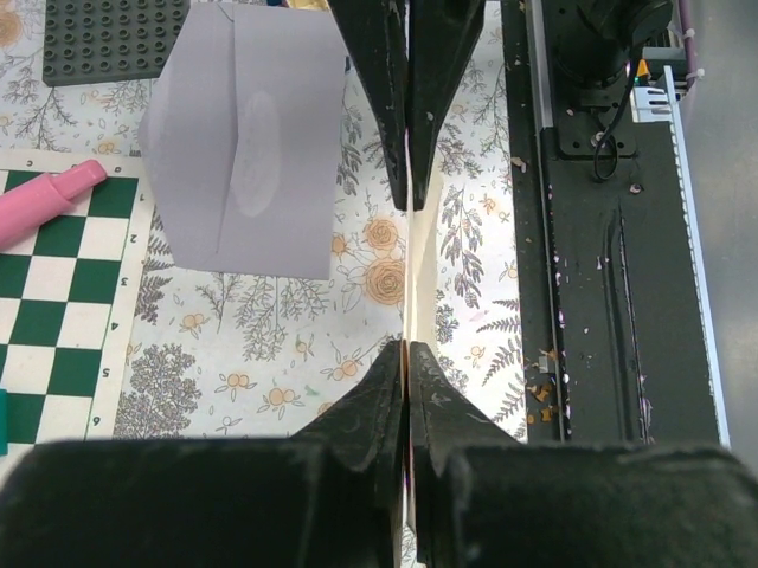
In image terms, is the envelope near (241, 123) left of the end effector? Return a boolean.
True
